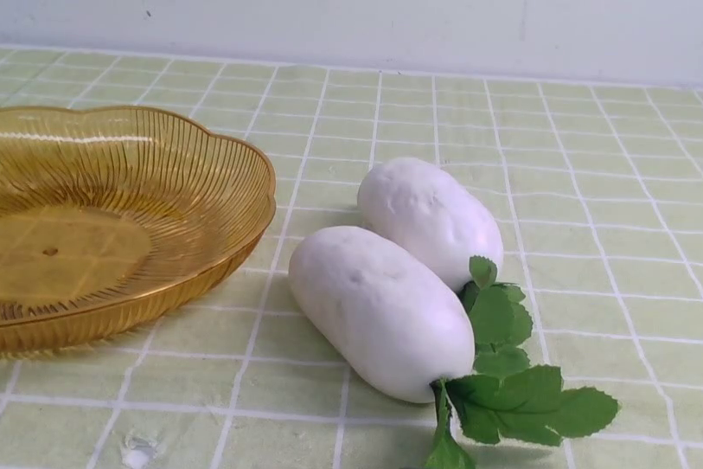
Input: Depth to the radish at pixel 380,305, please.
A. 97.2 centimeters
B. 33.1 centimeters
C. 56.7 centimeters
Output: B
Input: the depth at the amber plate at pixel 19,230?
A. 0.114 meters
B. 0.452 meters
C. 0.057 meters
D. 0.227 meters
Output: B
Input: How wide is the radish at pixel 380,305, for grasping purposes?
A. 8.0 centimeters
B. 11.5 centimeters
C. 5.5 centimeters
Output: C
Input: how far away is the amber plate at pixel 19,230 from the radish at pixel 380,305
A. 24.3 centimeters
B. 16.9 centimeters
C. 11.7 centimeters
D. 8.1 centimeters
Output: A
